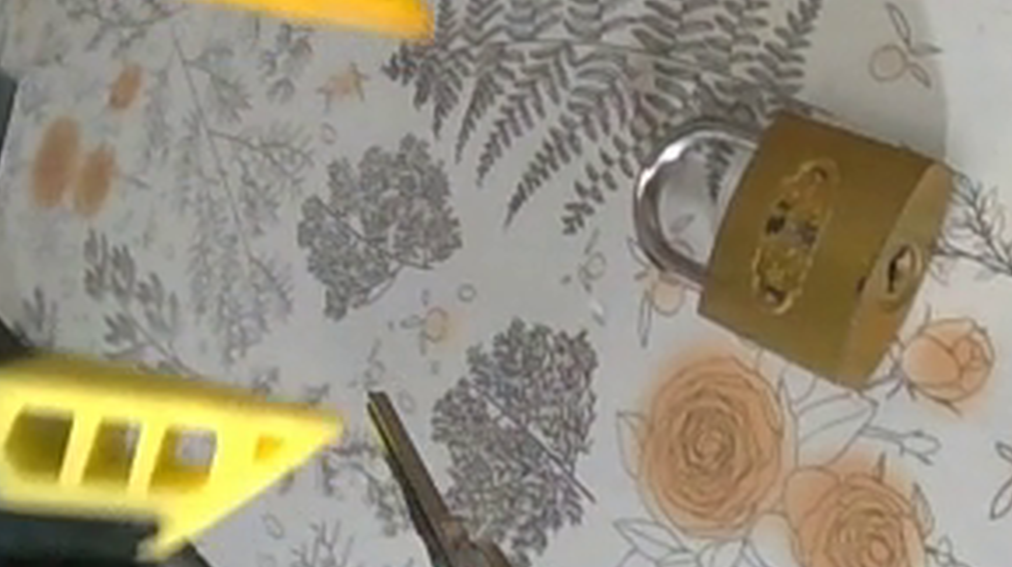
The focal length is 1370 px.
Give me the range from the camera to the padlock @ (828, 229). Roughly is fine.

From the lens, the padlock @ (828, 229) is about 0.27 m away.

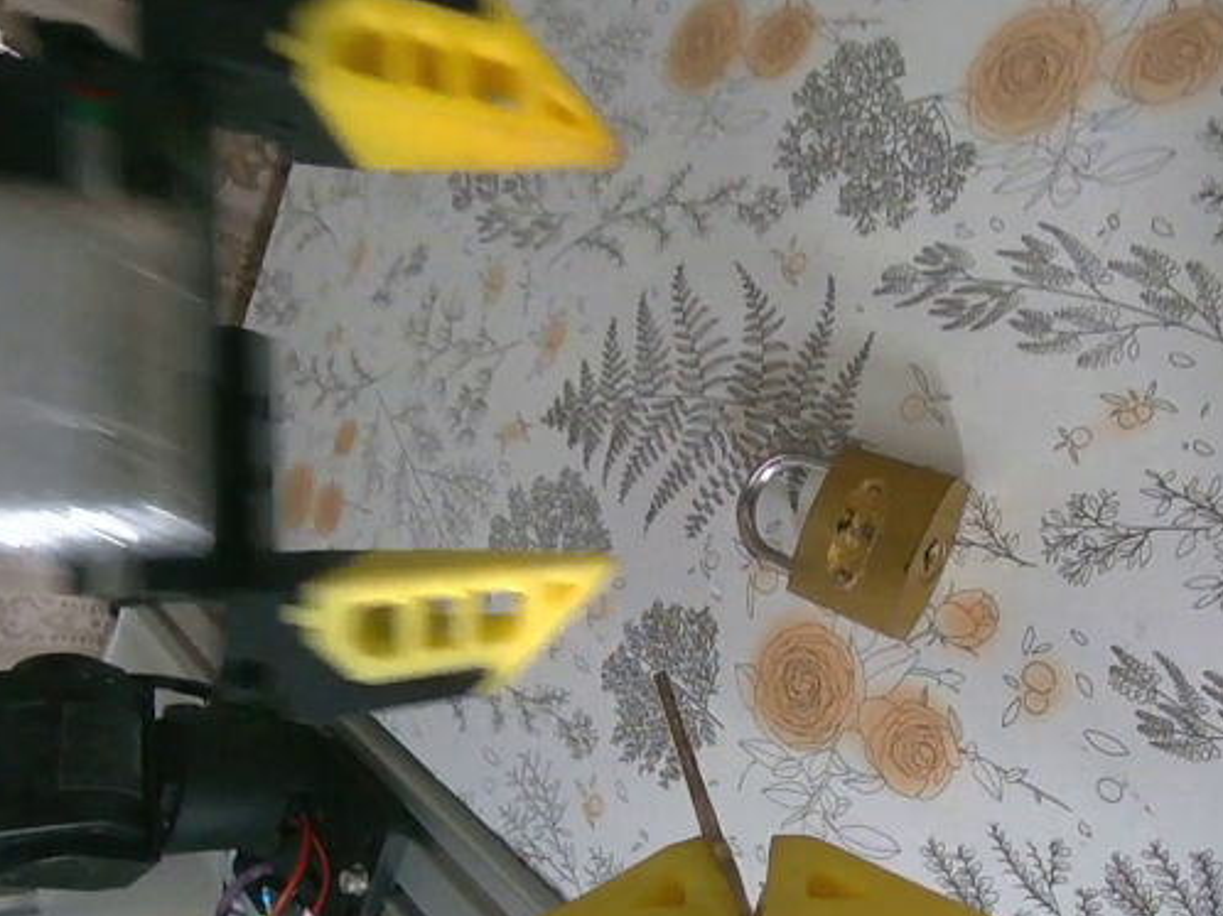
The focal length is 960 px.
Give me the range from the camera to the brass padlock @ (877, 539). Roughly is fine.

From the lens, the brass padlock @ (877, 539) is about 0.27 m away.

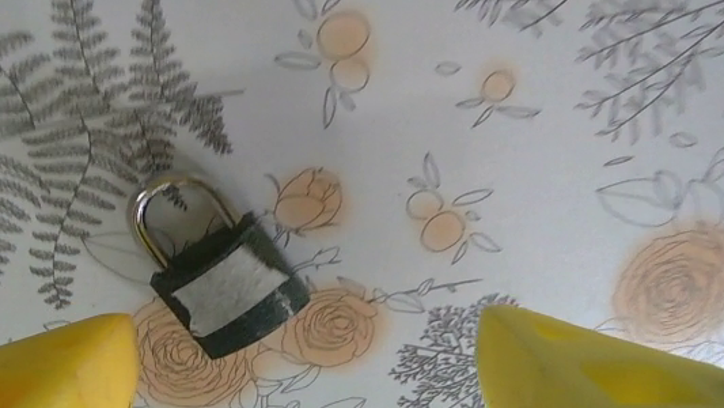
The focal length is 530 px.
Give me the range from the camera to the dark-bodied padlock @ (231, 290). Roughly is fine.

From the lens, the dark-bodied padlock @ (231, 290) is about 0.13 m away.

